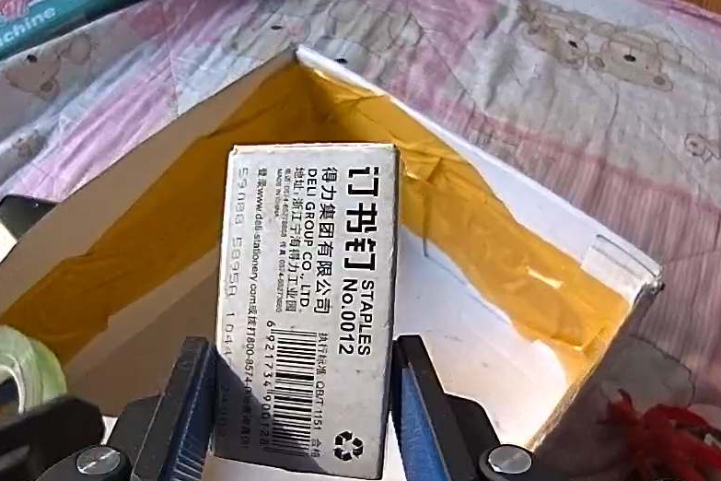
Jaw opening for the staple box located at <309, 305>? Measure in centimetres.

3.7 centimetres

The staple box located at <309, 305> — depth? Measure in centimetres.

11.2 centimetres

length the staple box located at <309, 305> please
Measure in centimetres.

6.8 centimetres

